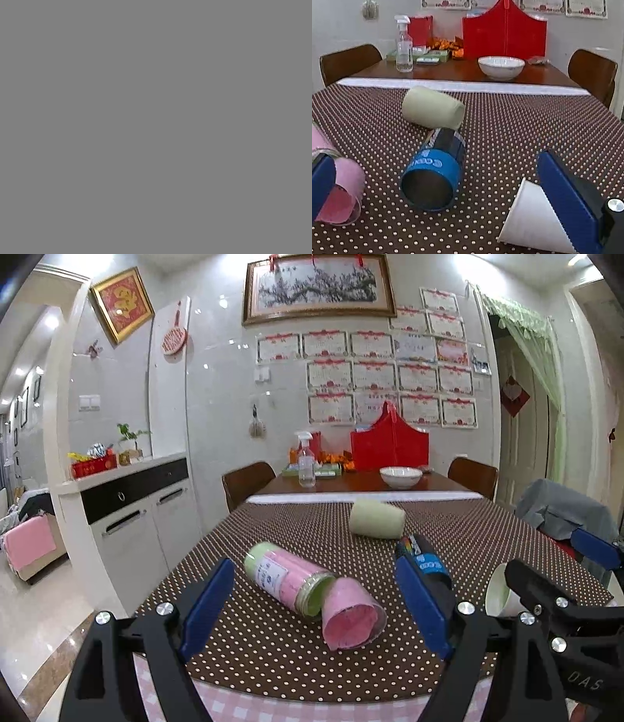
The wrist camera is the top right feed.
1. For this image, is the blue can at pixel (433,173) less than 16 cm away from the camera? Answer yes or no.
No
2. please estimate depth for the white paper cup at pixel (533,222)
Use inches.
The camera is 8.7 in from the white paper cup at pixel (533,222).
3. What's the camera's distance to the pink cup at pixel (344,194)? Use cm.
Estimated at 26.3 cm.
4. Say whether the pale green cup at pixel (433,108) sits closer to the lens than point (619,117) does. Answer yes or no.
Yes
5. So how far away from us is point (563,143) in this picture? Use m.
About 0.464 m.
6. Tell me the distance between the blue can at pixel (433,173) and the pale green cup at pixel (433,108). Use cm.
approx 20.8 cm
